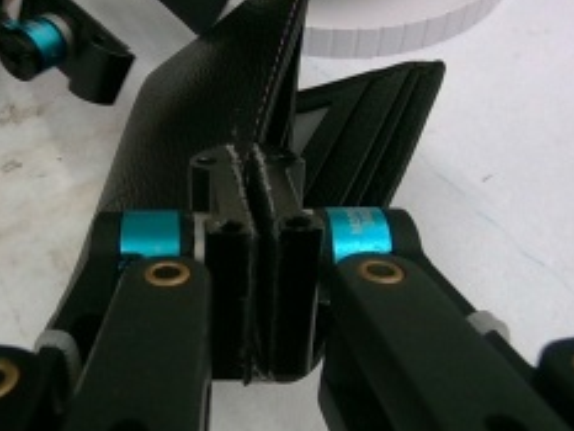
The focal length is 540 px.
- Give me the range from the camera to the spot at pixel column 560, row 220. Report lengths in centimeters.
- 20.3 cm.
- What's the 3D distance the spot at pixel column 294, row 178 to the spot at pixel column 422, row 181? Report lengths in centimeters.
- 12.1 cm.
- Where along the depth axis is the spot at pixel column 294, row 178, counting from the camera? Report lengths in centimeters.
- 10.0 cm.
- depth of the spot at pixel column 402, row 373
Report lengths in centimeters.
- 6.0 cm.
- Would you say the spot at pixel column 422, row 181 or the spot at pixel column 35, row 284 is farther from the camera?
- The spot at pixel column 422, row 181.
